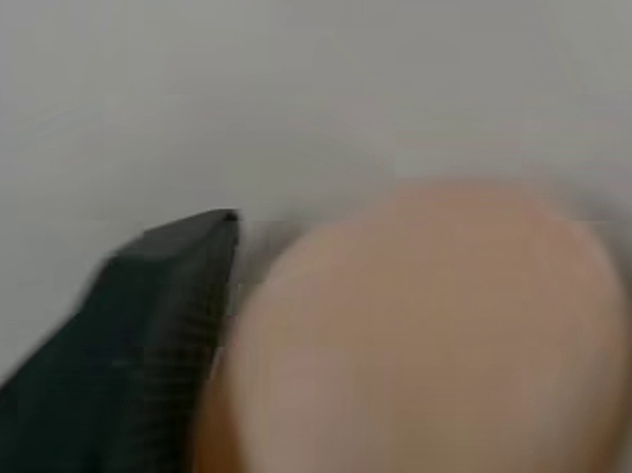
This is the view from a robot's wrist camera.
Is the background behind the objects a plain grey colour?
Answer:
Yes, the background is plain grey.
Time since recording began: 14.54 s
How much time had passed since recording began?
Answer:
14.54 s had passed since recording began.
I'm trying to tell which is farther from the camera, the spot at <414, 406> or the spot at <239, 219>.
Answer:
The spot at <239, 219> is more distant.
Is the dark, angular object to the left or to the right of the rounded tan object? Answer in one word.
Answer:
Left
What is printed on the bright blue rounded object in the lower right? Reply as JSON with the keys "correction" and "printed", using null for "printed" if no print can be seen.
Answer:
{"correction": "The rounded object in the lower right is tan or pinkish beige, not bright blue.", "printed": null}
